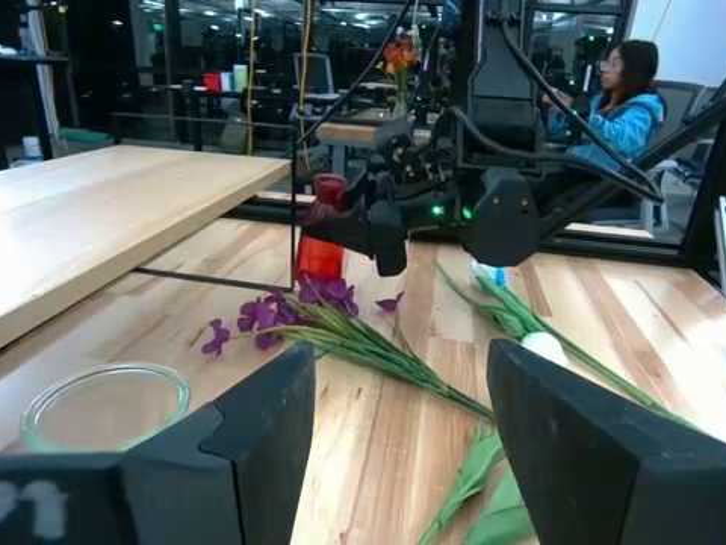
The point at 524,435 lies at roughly 0.1 m from the camera.
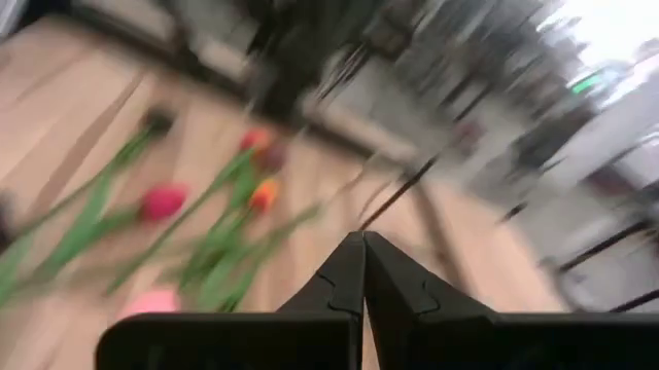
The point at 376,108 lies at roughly 3.7 m from the camera.
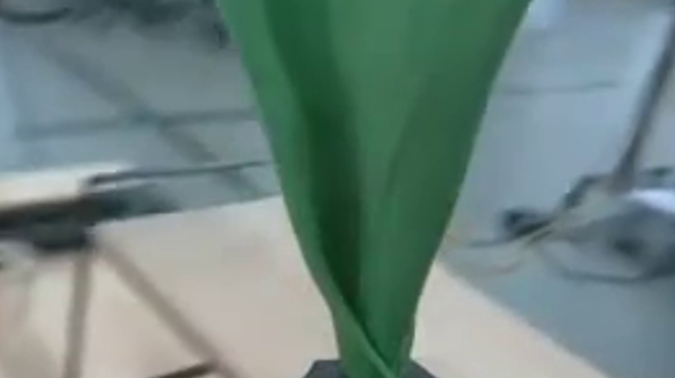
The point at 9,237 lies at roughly 0.7 m from the camera.
